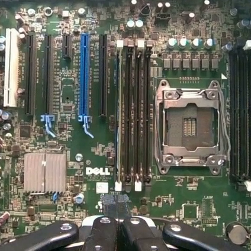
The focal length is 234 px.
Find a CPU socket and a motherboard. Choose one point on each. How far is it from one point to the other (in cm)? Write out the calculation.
CPU socket: at (191, 126), depth: about 25.5 cm
Motherboard: at (68, 162), depth: about 25.9 cm
Gap in the image plane: about 14.1 cm
Depth gap = 25.9 - 25.5 = 0.4 cm
Distance = sqrt(gap in the image plane^2 + depth gap^2) = sqrt(14.1^2 + 0.4^2) = 14.1 cm
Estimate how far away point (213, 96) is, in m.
0.250
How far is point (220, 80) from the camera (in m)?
0.256
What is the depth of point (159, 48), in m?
0.260
